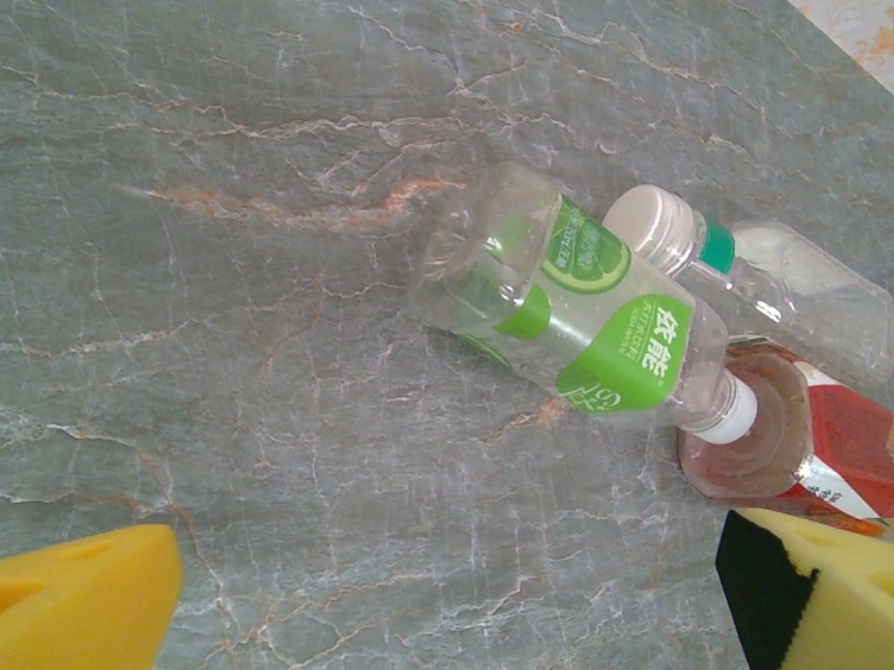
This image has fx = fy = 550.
> Using screen coordinates where y increases downward, is the dy needed to move a cursor from the red-labelled bottle at pixel (x=824, y=440) to the green-labelled bottle at pixel (x=574, y=321) positive or negative?
A. positive
B. negative
B
> To keep clear of the red-labelled bottle at pixel (x=824, y=440), which way should the gripper head, right or left, from the camera's view?
A. right
B. left
B
> If the red-labelled bottle at pixel (x=824, y=440) and the green-labelled bottle at pixel (x=574, y=321) traded places in a tray, with the red-labelled bottle at pixel (x=824, y=440) moving to where the green-labelled bottle at pixel (x=574, y=321) is, which way in the image would the red-labelled bottle at pixel (x=824, y=440) move, right or left?
A. left
B. right
A
> Reading the picture as a north-up map, is the red-labelled bottle at pixel (x=824, y=440) further south than the green-labelled bottle at pixel (x=574, y=321)?
A. yes
B. no
A
